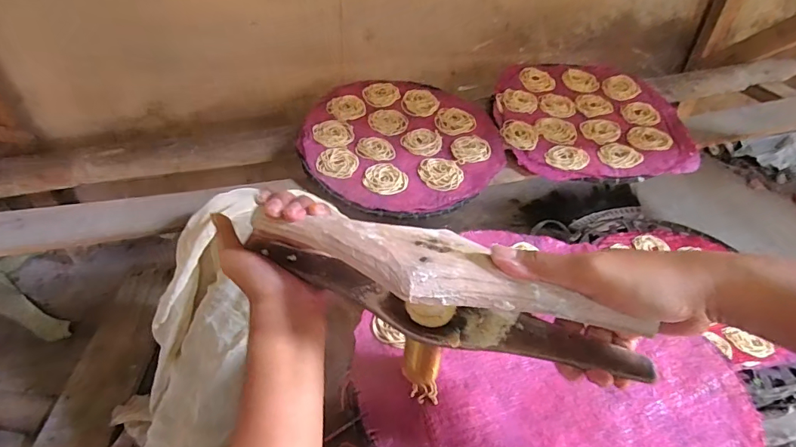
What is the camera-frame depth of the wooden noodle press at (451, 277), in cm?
33.3
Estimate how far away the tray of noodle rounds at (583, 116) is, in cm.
85.4
